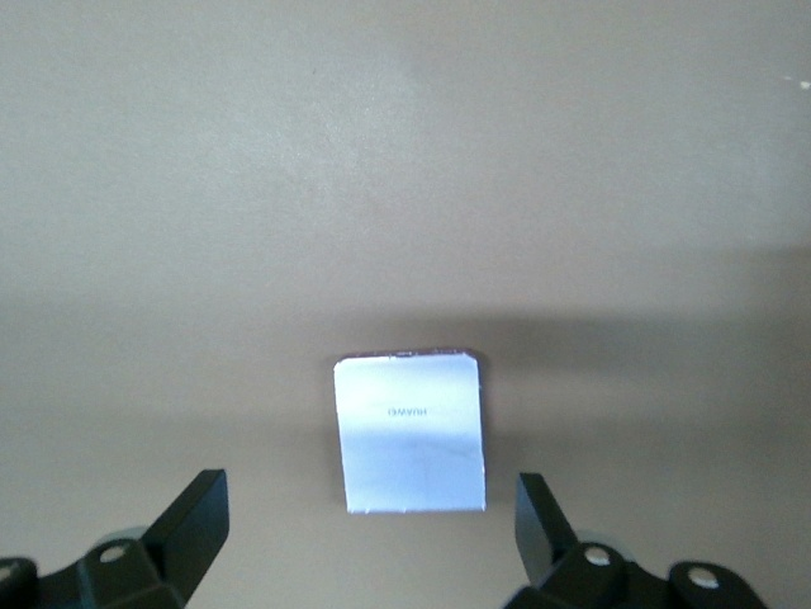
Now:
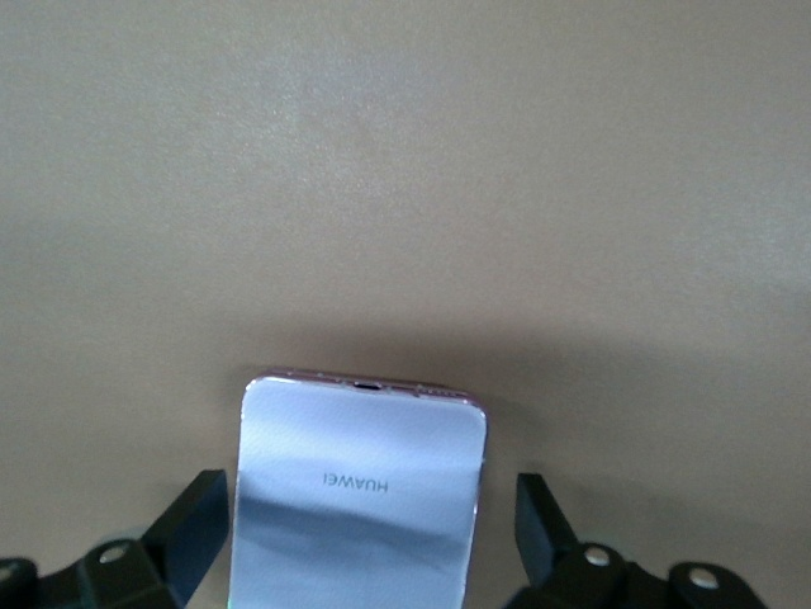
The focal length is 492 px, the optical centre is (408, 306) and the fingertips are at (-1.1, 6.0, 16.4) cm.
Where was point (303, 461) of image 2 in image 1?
[375, 404]
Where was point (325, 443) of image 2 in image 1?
[386, 392]
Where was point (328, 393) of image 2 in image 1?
[382, 363]
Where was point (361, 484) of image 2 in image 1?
[410, 412]
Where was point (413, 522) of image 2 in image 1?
[445, 430]
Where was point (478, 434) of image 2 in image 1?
[474, 372]
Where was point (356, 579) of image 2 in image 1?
[418, 469]
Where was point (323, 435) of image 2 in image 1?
[384, 387]
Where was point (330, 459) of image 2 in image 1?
[390, 401]
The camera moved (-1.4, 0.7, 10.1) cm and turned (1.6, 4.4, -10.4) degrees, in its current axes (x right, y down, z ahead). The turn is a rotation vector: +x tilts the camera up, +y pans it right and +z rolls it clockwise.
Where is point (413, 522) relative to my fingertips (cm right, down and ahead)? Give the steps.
In image 1: (445, 430)
Lens distortion: small
With the camera's turn undone = (445, 430) rotated by (-1.6, -4.4, 10.4) degrees = (383, 446)
Disparity in y = 446 - 522 = -76 px
Pixels from centre = 446 - 306 = 140 px
Depth = (focal length × move down - pixels from centre × move ahead) / disparity = (492 × 0.7 - 140 × 10.1) / (-76) = (344.4 - 1414) / (-76) = -1069.6 / (-76) = 14.1 cm
Right of the camera = (x - centre x) × depth / focal length = (413 - 408) × 14.1 / 492 = 0.1 cm
Down from the camera = (y - centre y) × depth / focal length = (522 - 306) × 14.1 / 492 = 6.2 cm
Offset = (right, down, depth) - fingertips = (0.1, 6.2, 14.1) - (-1.1, 6.0, 16.4) = (1.2, 0.2, -2.3) cm
Would closing now pinch that exact spot? yes
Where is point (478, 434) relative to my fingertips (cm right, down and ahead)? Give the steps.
In image 1: (474, 372)
Lens distortion: small
With the camera's turn undone = (474, 372) rotated by (-1.6, -4.4, 10.4) degrees = (422, 393)
Disparity in x = 422 - 478 = -56 px
Pixels from centre = 422 - 408 = 14 px
Depth = (focal length × move right - pixels from centre × move ahead) / disparity = (492 × (-1.4) - 14 × 10.1) / (-56) = (-688.8 - 141.4) / (-56) = -830.2 / (-56) = 14.8 cm
Right of the camera = (x - centre x) × depth / focal length = (478 - 408) × 14.8 / 492 = 2.1 cm
Down from the camera = (y - centre y) × depth / focal length = (434 - 306) × 14.8 / 492 = 3.9 cm
Offset = (right, down, depth) - fingertips = (2.1, 3.9, 14.8) - (-1.1, 6.0, 16.4) = (3.2, -2.1, -1.6) cm
Would closing now pinch that exact spot? no
